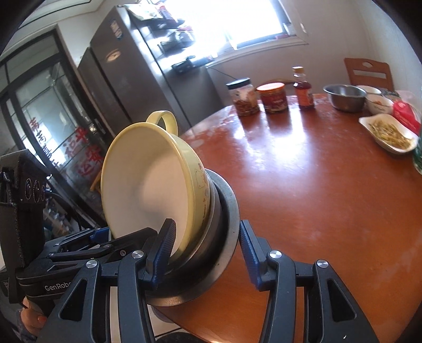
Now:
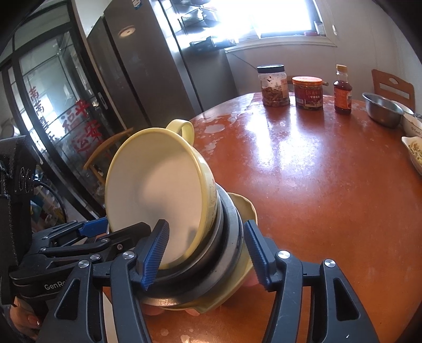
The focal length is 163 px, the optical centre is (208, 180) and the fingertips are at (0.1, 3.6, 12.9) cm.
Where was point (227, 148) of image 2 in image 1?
[209, 160]
